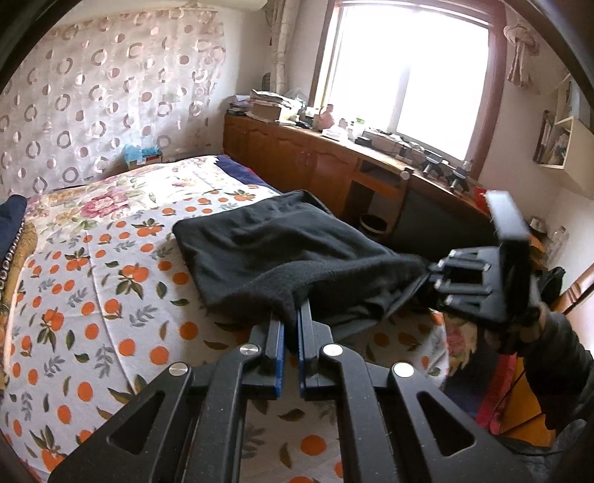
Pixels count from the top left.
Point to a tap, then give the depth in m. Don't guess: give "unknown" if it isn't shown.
unknown

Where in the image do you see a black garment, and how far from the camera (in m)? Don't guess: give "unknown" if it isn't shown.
(267,238), 0.30 m

